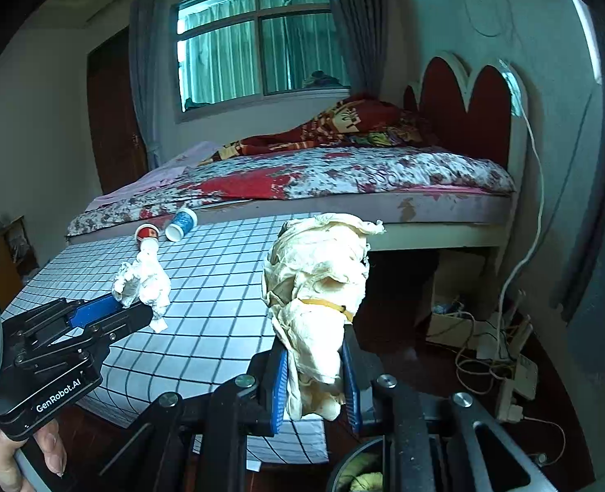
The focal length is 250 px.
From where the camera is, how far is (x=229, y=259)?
19.49 inches

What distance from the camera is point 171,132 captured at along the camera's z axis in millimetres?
1986

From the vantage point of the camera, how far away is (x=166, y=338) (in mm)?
312

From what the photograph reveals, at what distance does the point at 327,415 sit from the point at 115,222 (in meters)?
1.026

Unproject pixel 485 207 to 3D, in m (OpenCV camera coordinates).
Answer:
(0.607, -0.145, 0.684)

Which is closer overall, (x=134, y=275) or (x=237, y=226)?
(x=134, y=275)

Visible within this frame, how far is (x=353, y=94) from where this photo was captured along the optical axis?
1.781 meters

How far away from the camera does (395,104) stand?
174.8cm

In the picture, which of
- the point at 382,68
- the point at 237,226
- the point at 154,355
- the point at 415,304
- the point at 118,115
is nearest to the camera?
the point at 154,355

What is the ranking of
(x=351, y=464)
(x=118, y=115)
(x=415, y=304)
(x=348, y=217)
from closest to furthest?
(x=348, y=217) → (x=351, y=464) → (x=415, y=304) → (x=118, y=115)

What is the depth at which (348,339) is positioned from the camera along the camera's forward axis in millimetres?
94

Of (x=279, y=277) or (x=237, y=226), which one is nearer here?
(x=279, y=277)

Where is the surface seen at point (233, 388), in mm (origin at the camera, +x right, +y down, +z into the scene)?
(-22, 45, 69)

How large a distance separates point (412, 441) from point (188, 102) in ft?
8.626

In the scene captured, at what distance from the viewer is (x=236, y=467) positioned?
40 mm

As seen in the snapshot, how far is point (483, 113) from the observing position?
735 mm

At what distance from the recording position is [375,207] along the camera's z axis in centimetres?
71.9

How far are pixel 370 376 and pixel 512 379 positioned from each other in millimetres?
800

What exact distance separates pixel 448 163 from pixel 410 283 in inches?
21.50

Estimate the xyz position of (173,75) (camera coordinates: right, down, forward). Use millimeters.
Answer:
(-1196, -1610, 1740)

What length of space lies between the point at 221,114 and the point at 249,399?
2.324 metres

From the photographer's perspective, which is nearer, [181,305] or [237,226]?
[181,305]

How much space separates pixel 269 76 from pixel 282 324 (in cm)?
234.6
